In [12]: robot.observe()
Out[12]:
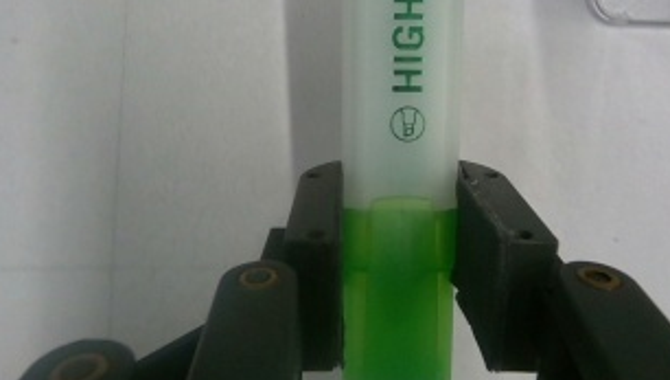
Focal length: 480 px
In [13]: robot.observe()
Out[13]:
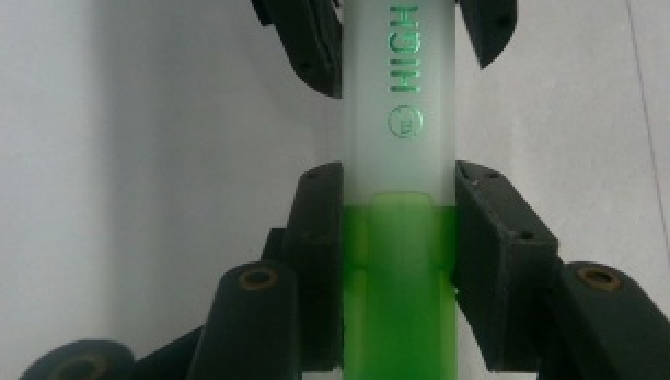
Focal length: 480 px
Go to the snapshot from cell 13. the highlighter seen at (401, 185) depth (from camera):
3 in
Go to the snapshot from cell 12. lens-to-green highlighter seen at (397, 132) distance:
3 in
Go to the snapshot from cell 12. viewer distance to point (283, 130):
6 in
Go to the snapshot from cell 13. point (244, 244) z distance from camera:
5 in
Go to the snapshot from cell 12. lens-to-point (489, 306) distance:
3 in
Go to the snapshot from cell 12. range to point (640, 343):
2 in
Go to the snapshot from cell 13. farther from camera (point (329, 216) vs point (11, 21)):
point (11, 21)
